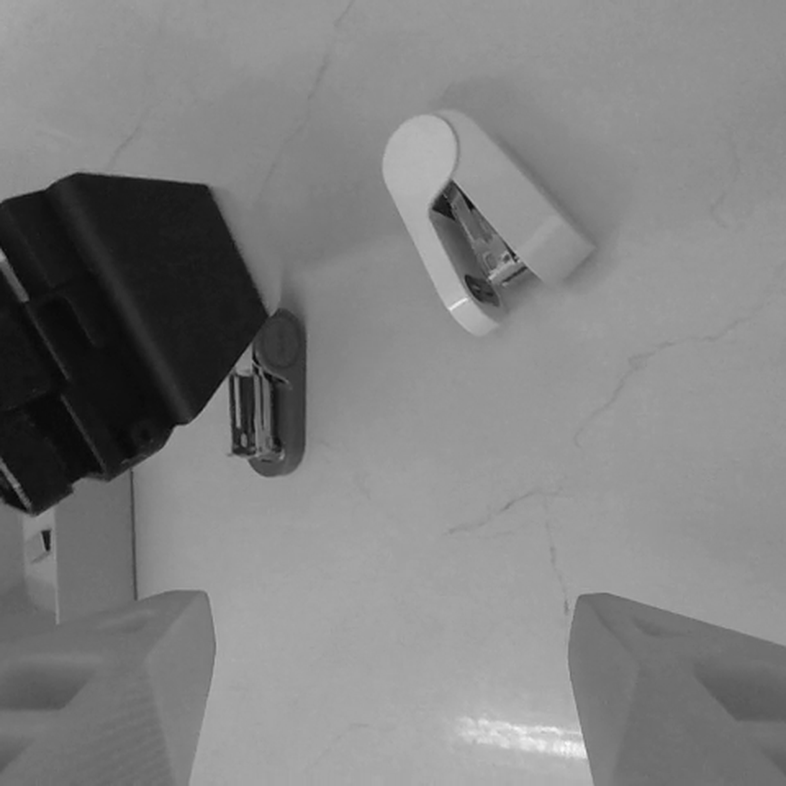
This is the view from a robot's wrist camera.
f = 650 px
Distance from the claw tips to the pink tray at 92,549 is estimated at 0.255 m.
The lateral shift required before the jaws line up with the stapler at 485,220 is 0.027 m right.
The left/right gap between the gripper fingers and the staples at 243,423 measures 0.057 m left.
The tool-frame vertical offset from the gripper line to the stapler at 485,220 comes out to 0.034 m up.
